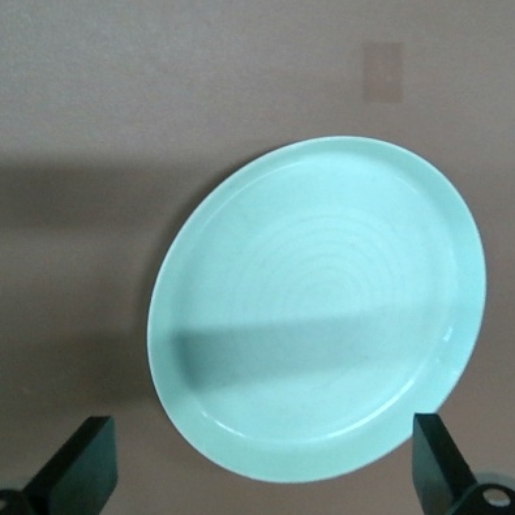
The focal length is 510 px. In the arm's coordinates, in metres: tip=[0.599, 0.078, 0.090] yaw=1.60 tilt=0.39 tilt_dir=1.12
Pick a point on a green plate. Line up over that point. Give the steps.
Green plate: at (320, 294)
Going straight down, the gripper lands at: (209, 316)
Offset right in the picture ~ 0.059 m
Offset up in the picture ~ 0.002 m
Picture right, in the arm's axes = (cos(yaw), sin(yaw)) = (cos(1.60), sin(1.60)) = (-0.029, 1.000)
Picture up, in the arm's axes = (-sin(yaw), cos(yaw)) = (-1.000, -0.029)
Move = offset right * picture right + offset up * picture up = 0.059 * (-0.029, 1.000) + 0.002 * (-1.000, -0.029) = (-0.004, 0.059) m
Target = tip + move = (0.599, 0.078) + (-0.004, 0.059) = (0.595, 0.137) m
Distance to move = sqrt((-0.004)**2 + 0.059**2) = 0.059 m
Lined up before the move (within 0.02 m)? 0.059 >= 0.02, so no
